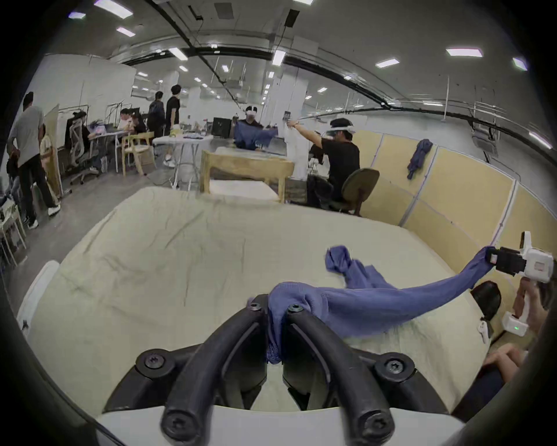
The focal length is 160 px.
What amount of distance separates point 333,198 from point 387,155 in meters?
1.240

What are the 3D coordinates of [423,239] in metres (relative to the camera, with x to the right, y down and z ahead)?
(1.462, 0.155, 1.238)

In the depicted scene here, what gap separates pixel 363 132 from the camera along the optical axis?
2345 mm

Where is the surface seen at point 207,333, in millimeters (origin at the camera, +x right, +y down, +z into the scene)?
(-145, 225, 270)

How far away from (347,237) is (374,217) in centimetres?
160.4

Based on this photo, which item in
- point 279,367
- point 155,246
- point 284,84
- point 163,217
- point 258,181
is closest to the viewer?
point 279,367

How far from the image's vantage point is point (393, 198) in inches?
67.96

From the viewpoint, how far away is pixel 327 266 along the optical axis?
0.533 metres

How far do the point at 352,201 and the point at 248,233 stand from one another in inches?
48.23

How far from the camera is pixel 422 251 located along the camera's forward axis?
83.2 centimetres

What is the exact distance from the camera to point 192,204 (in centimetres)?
68.4

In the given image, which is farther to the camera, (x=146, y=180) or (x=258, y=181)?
(x=146, y=180)

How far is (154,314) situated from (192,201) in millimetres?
561

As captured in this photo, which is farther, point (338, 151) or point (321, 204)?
point (321, 204)

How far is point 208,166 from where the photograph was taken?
78.0 cm

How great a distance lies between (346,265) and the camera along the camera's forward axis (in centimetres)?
52.1

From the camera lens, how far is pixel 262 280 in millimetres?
431

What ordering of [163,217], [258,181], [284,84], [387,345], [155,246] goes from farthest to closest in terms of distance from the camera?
[284,84]
[258,181]
[163,217]
[155,246]
[387,345]

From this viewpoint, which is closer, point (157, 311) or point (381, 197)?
point (157, 311)

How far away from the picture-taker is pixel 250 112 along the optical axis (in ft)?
7.714

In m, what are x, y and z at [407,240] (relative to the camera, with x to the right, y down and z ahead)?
(0.895, 0.118, 0.923)

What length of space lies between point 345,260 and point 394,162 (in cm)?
197.5

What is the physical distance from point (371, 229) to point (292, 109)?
6.025 meters
